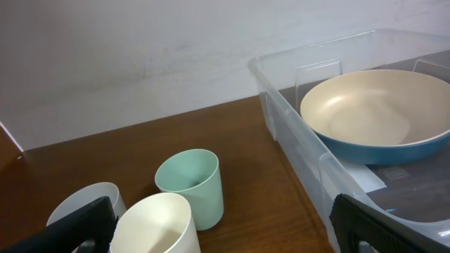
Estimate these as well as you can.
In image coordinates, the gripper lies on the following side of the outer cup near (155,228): right.
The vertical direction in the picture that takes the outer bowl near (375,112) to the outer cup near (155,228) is down.
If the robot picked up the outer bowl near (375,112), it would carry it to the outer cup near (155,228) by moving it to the left in the frame.
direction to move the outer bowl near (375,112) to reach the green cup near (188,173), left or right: left
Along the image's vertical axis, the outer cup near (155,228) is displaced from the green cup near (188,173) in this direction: down.
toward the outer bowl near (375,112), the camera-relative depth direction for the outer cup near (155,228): farther
